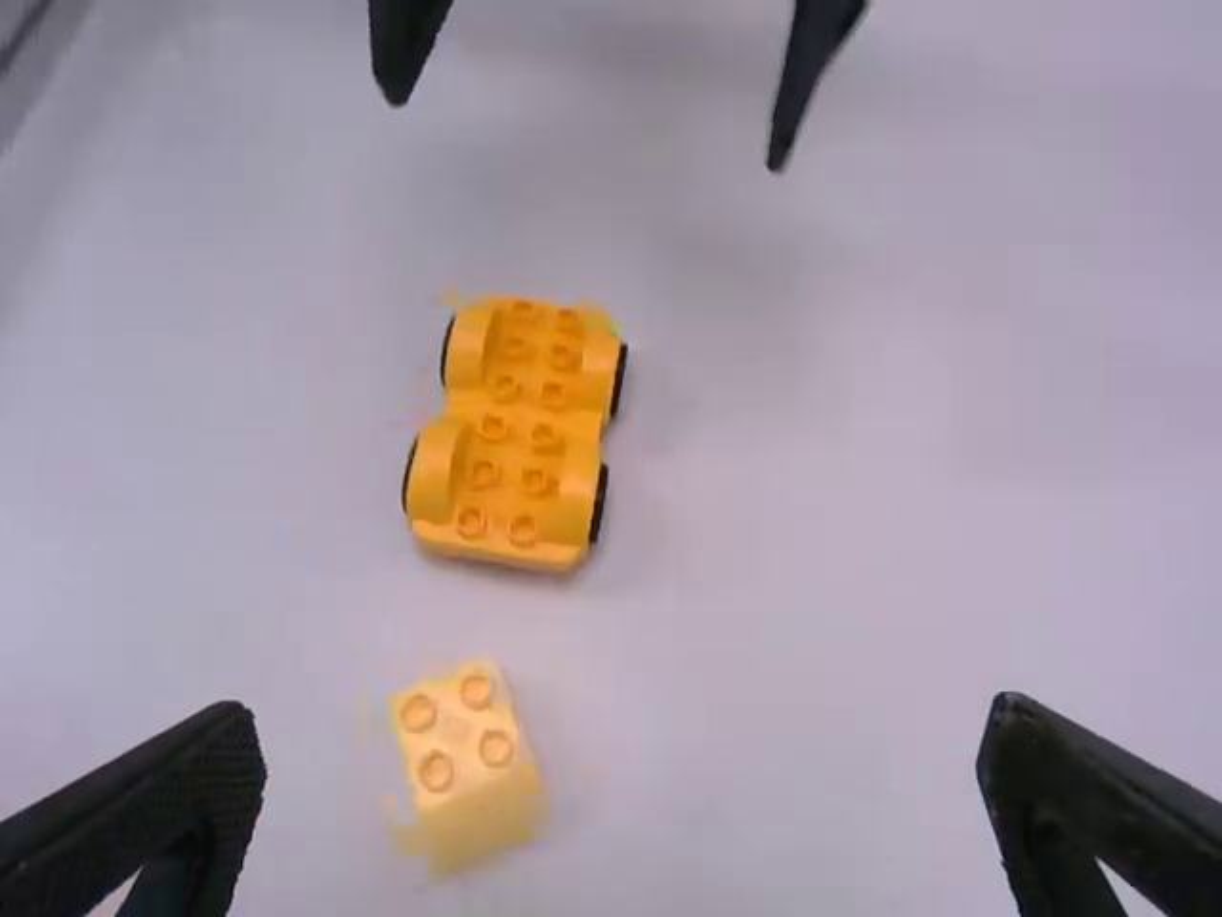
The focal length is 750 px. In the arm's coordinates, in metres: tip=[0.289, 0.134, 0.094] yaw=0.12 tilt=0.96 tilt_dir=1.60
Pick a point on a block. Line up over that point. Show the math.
Block: pixel (468, 767)
Where the gripper would land: (561, 814)
Error right in the image ≈ -0.026 m
Error up in the image ≈ 0.010 m
Image right, in the arm's axes = (cos(yaw), sin(yaw)) = (cos(0.12), sin(0.12)) = (0.993, 0.120)
Image up, in the arm's axes = (-sin(yaw), cos(yaw)) = (-0.120, 0.993)
Move = error right × image right + error up × image up = -0.026 × (0.993, 0.120) + 0.010 × (-0.120, 0.993) = (-0.027, 0.007) m
Target = tip + move = (0.289, 0.134) + (-0.027, 0.007) = (0.262, 0.141) m
Distance to move = √((-0.027)² + 0.007²) = 0.028 m
Lined up before moving (within 0.02 m)? 0.028 ≥ 0.02, so no
